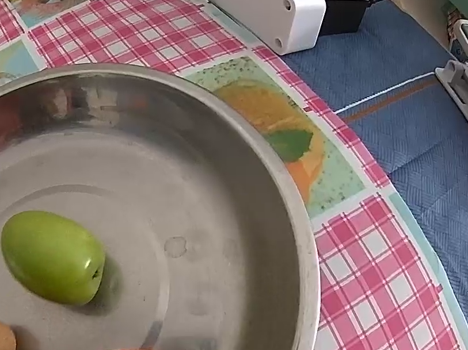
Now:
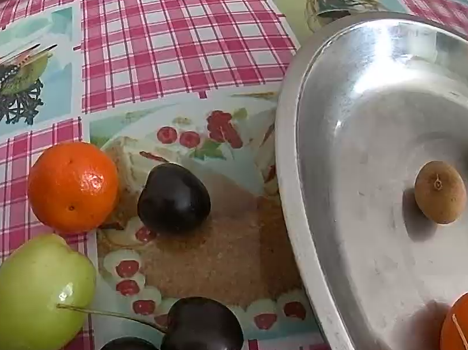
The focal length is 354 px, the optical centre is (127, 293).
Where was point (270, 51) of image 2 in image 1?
out of view
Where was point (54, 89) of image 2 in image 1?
out of view
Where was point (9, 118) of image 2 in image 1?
out of view
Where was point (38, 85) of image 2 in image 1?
out of view
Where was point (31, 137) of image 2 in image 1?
out of view
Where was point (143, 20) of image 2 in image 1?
out of view
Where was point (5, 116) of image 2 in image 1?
out of view
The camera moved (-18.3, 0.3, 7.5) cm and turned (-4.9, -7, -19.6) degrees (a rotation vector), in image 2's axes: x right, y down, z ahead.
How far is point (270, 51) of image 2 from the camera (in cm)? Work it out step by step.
Same point in image 1: out of view, so can't triangulate
Depth by eye: about 14.8 cm
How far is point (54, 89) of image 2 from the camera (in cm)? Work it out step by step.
Same point in image 1: out of view, so can't triangulate
Depth by eye: about 17.6 cm
